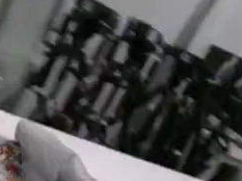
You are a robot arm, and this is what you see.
the spot at (x=226, y=170) depth (from camera)	1.68 meters
the spot at (x=95, y=145) depth (from camera)	0.64 meters
the spot at (x=181, y=89) depth (from camera)	1.51 meters
the spot at (x=198, y=69) depth (from camera)	1.45 meters
the spot at (x=214, y=157) depth (from camera)	1.65 meters
the spot at (x=41, y=113) depth (from camera)	1.11 meters
the spot at (x=227, y=34) z-depth	2.16 meters
distance between the spot at (x=227, y=34) and the spot at (x=181, y=89)	0.82 meters
